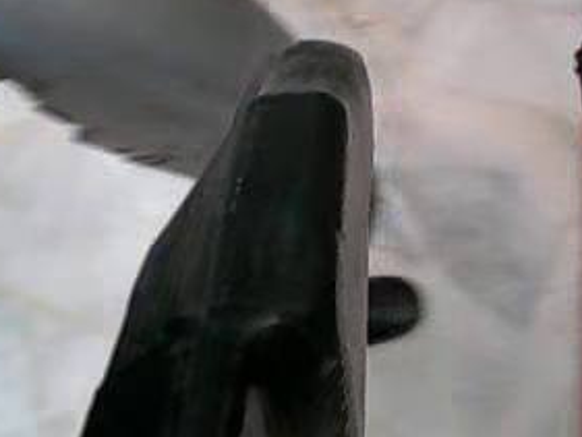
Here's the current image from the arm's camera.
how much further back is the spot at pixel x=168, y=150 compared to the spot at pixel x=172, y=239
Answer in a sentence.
Taking the spot at pixel x=172, y=239 as the reference, the spot at pixel x=168, y=150 is farther away by 345 mm.
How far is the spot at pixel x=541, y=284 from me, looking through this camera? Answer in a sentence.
The picture puts the spot at pixel x=541, y=284 at a depth of 870 mm.
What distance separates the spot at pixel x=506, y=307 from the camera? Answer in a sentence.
The camera depth at the spot at pixel x=506, y=307 is 871 mm.
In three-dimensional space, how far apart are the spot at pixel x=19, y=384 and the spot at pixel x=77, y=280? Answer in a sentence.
The spot at pixel x=77, y=280 lies at a distance from the spot at pixel x=19, y=384 of about 118 mm.
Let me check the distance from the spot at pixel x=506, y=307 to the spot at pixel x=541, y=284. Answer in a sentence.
From the spot at pixel x=506, y=307 to the spot at pixel x=541, y=284 it is 45 mm.
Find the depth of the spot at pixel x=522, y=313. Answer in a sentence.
The depth of the spot at pixel x=522, y=313 is 865 mm.
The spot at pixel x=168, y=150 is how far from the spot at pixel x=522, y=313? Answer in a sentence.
Going straight from the spot at pixel x=522, y=313 to the spot at pixel x=168, y=150 covers 553 mm.
